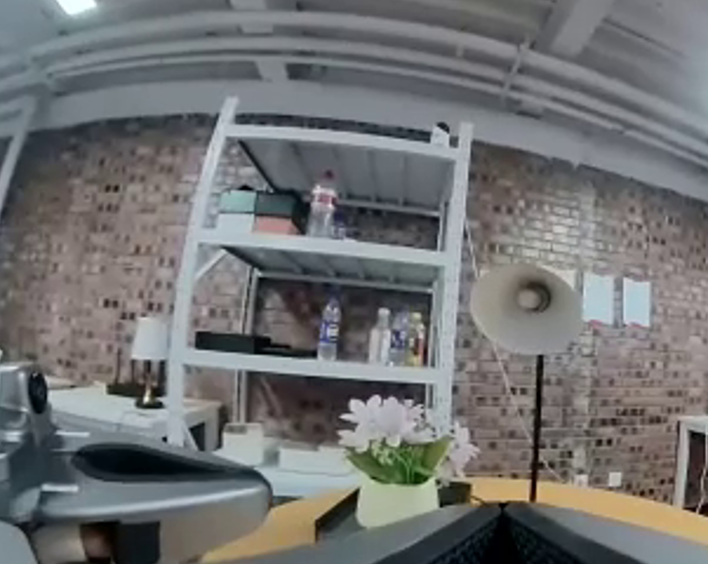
camera range to pixel (321, 522): 1.5 feet.
range to pixel (624, 318): 5.3 feet.
pixel (191, 316) z distance from camera: 6.4 feet.
line length pixel (321, 522) to pixel (283, 262): 4.3 feet.
lens-to-pixel (422, 191) distance: 5.5 feet.
pixel (283, 262) observed depth: 5.5 feet.
true distance pixel (191, 316) to pixel (624, 318): 7.9 feet.
pixel (652, 440) depth: 4.7 feet.
